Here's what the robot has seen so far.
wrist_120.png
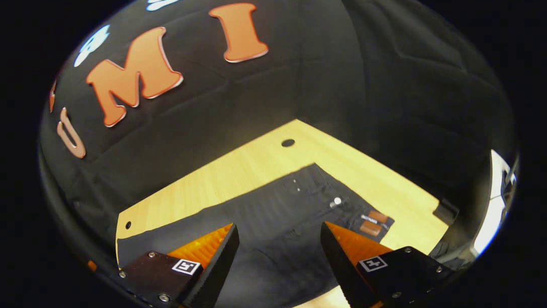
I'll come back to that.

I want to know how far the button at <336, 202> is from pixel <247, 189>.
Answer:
26.2 cm
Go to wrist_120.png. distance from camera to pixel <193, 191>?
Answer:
53.6 cm
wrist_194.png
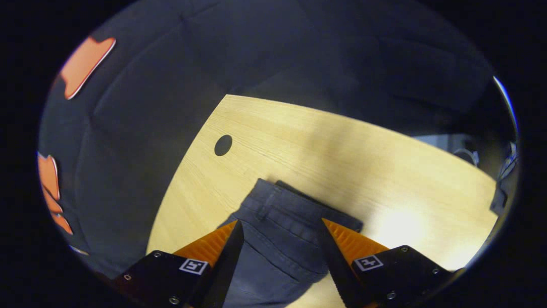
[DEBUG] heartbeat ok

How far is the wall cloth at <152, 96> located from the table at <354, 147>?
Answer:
50.8 cm
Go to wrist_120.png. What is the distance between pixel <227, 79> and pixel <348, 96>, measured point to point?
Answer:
58.0 cm
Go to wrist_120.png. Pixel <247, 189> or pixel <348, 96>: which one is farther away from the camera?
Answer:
Pixel <348, 96>
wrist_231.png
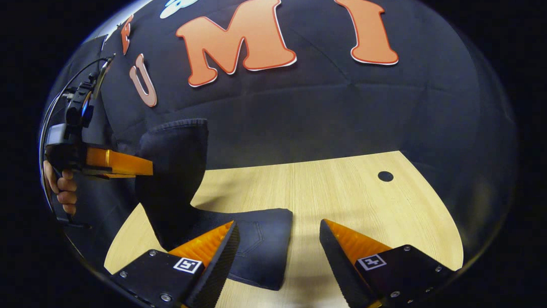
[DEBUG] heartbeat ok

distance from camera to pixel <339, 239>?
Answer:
10.0 cm
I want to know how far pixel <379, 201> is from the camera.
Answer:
36.2 cm
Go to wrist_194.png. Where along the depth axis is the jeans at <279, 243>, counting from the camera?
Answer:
19.6 cm
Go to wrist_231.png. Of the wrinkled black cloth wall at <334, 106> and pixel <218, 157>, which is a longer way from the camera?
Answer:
Pixel <218, 157>
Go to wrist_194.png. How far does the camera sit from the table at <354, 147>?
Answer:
22.3 cm
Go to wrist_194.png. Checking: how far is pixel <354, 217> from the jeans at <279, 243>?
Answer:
11.2 cm
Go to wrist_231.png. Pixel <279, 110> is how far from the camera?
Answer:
49.6 cm
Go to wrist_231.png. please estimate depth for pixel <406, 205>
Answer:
31.2 cm
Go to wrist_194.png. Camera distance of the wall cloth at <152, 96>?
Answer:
33.6 cm
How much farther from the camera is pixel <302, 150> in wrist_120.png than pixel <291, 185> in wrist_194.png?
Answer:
33.6 cm
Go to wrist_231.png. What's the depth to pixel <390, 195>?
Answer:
36.4 cm
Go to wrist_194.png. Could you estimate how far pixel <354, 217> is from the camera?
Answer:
17.9 cm
